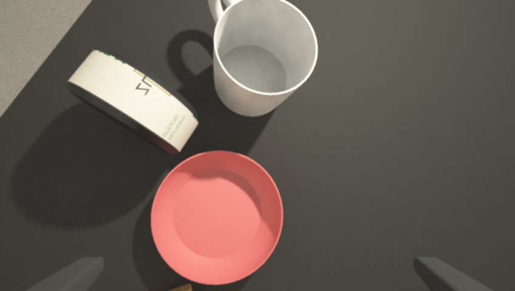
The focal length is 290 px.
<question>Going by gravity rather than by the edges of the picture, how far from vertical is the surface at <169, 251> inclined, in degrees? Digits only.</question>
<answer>26</answer>
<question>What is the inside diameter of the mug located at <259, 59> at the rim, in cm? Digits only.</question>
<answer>7.1</answer>
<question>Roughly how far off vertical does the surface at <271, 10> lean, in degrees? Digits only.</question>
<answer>1</answer>
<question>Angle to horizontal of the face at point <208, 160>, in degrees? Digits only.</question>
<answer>55</answer>
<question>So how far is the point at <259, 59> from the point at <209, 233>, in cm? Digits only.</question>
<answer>16.4</answer>
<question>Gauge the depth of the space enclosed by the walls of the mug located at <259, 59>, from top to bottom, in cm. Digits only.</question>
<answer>6.7</answer>
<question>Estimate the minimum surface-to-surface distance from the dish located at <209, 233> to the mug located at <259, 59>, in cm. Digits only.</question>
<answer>3.8</answer>
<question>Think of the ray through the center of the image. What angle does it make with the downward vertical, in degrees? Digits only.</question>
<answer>13</answer>
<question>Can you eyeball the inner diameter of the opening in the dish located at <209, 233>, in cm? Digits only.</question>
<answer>10.0</answer>
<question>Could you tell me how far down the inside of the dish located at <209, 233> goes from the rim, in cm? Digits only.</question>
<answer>2.3</answer>
